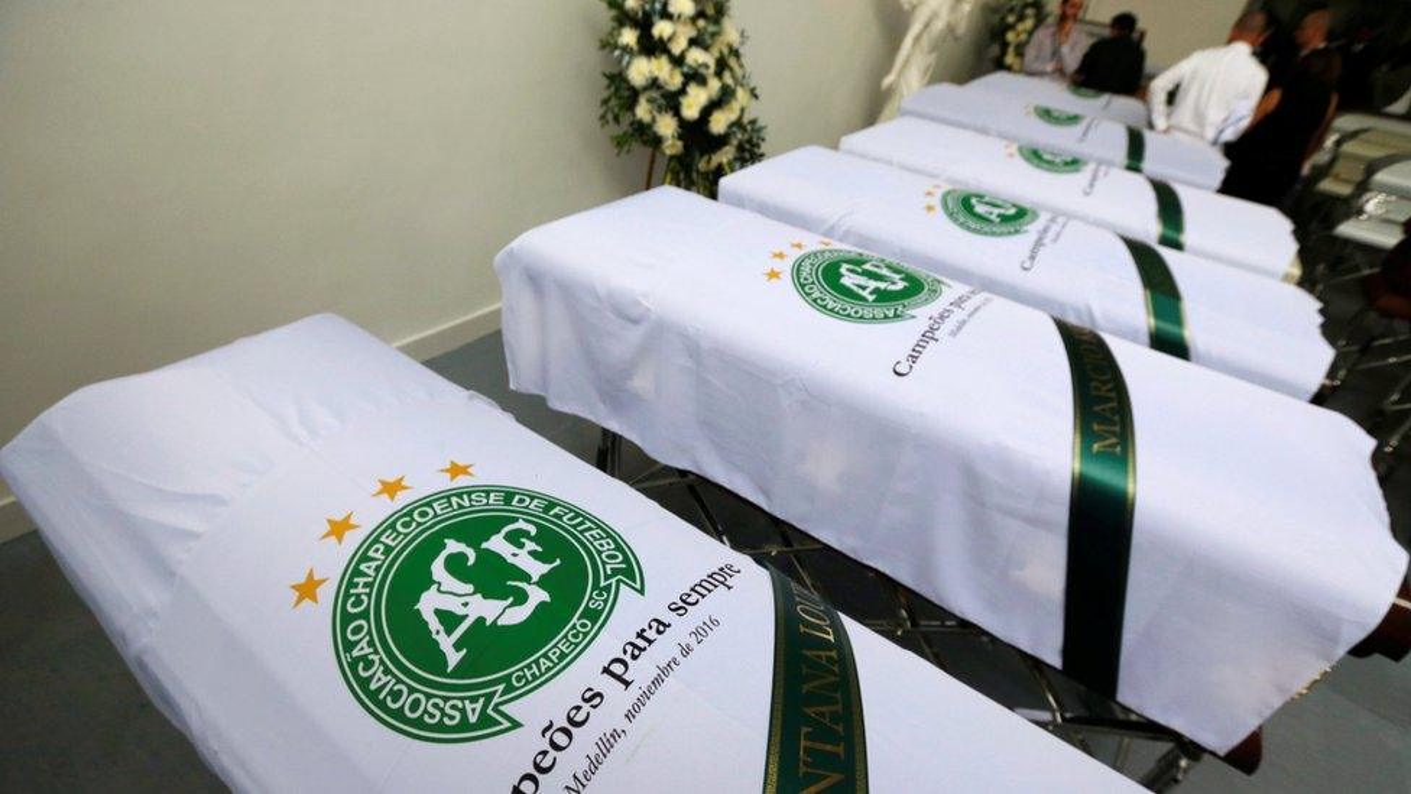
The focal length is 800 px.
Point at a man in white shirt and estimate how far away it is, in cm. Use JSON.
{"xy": [1213, 87], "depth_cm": 323.5}
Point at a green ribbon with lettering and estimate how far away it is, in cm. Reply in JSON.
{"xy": [1098, 512], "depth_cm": 126.5}
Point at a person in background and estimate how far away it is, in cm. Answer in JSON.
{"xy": [1287, 120], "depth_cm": 343.1}
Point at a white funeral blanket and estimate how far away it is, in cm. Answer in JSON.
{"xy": [959, 441], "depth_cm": 134.0}
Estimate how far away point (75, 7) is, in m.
1.552
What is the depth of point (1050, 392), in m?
1.403
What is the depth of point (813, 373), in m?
1.436
